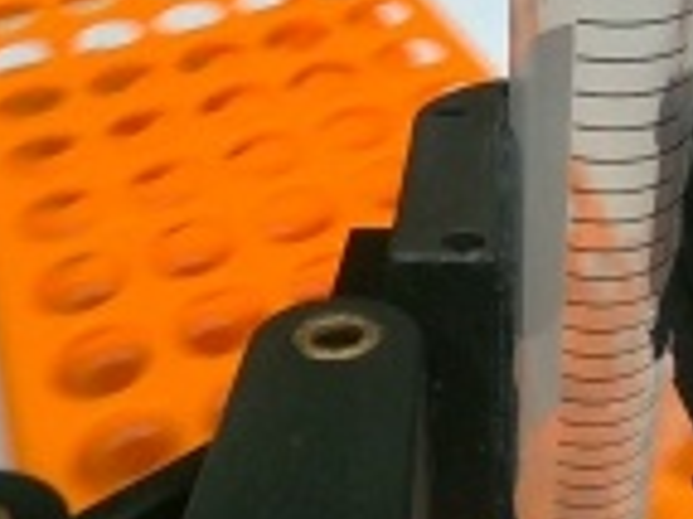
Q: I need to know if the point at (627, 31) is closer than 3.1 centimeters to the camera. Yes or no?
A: No.
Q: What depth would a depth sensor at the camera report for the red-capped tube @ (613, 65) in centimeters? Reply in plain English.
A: It's about 7 centimeters away.
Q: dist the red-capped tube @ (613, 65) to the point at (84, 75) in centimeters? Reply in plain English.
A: roughly 22 centimeters
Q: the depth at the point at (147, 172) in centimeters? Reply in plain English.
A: Maybe 24 centimeters.
